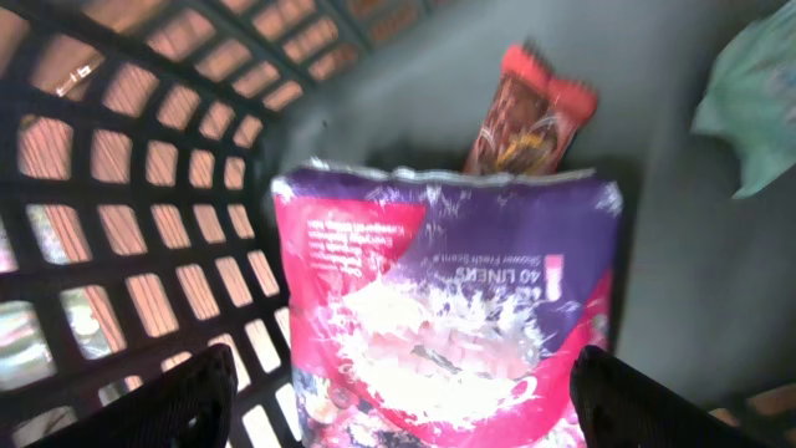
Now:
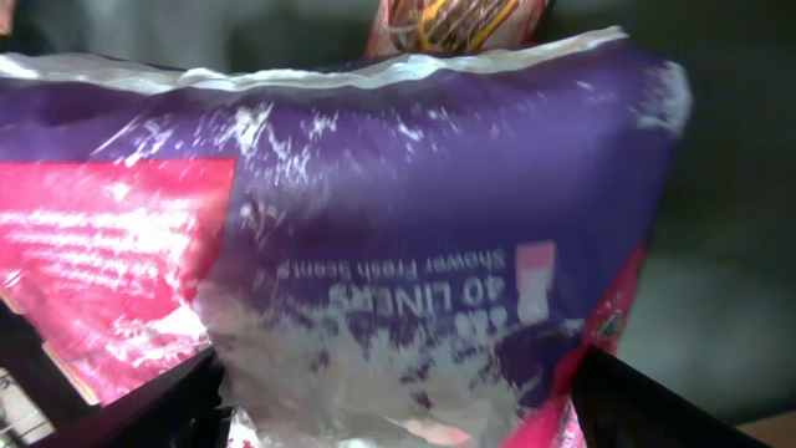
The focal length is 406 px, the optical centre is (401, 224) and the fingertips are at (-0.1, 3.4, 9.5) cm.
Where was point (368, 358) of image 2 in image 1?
[470, 307]
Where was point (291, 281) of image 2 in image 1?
[439, 263]
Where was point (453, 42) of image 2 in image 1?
[515, 171]
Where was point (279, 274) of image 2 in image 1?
[434, 259]
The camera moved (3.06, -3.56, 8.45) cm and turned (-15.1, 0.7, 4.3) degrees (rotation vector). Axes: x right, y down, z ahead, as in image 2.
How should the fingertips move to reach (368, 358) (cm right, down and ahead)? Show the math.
Same point in image 1: (470, 307)
Lens distortion: small
Corrected for the turn = (470, 307) rotated by (15.1, -0.7, -4.3) degrees = (466, 194)
Parallax in y = 194 - 358 = -164 px
Pixels from centre = 194 - 224 = -30 px
Depth = (focal length · move down - pixels from centre · move ahead) / parallax = (406 · (-3.56) - (-30) · 8.45) / (-164) = (-1445.36 - (-253.5)) / (-164) = -1191.86 / (-164) = 7.3 cm
Right of the camera = (x - centre x) · depth / focal length = (368 - 401) · 7.3 / 406 = -0.6 cm
Down from the camera = (y - centre y) · depth / focal length = (358 - 224) · 7.3 / 406 = 2.4 cm
Offset = (right, down, depth) - fingertips = (-0.6, 2.4, 7.3) - (-0.1, 3.4, 9.5) = (-0.5, -1.0, -2.2) cm
Between the fingers? no
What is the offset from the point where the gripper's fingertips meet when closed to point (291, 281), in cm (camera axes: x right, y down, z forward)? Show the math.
Same point in image 1: (439, 263)
Lens distortion: small
Corrected for the turn = (439, 263) rotated by (15.1, -0.7, -4.3) degrees = (433, 153)
Parallax in x = 433 - 291 = 142 px
Pixels from centre = 433 - 401 = 32 px
Depth = (focal length · move right - pixels from centre · move ahead) / parallax = (406 · 3.06 - 32 · 8.45) / 142 = (1242.36 - 270.4) / 142 = 971.96 / 142 = 6.8 cm
Right of the camera = (x - centre x) · depth / focal length = (291 - 401) · 6.8 / 406 = -1.8 cm
Down from the camera = (y - centre y) · depth / focal length = (281 - 224) · 6.8 / 406 = 1.0 cm
Offset = (right, down, depth) - fingertips = (-1.8, 1.0, 6.8) - (-0.1, 3.4, 9.5) = (-1.7, -2.4, -2.7) cm
Between the fingers? no
